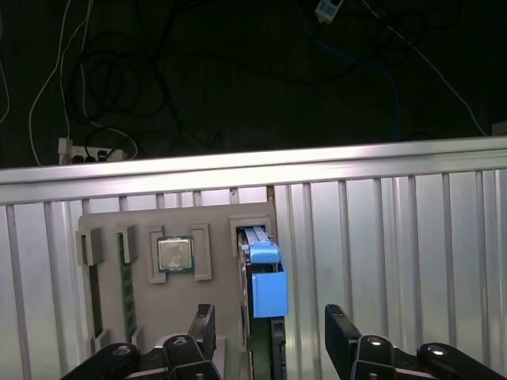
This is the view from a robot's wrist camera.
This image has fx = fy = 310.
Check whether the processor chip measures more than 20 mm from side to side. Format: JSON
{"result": true}
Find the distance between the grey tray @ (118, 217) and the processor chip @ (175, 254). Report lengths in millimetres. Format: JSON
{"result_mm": 73}
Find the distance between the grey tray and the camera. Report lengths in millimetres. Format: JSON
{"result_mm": 328}
